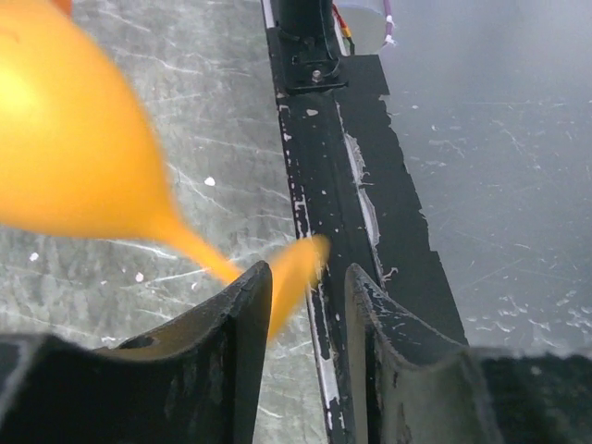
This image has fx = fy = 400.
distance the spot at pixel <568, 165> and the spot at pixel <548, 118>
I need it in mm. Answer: ~61 mm
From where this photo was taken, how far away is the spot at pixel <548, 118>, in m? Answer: ~0.403 m
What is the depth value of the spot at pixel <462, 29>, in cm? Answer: ~47.5 cm
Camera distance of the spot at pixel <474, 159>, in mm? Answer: ~378 mm
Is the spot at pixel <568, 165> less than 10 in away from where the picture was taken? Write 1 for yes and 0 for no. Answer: 0
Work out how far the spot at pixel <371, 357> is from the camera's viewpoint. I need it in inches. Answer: ~3.2 in
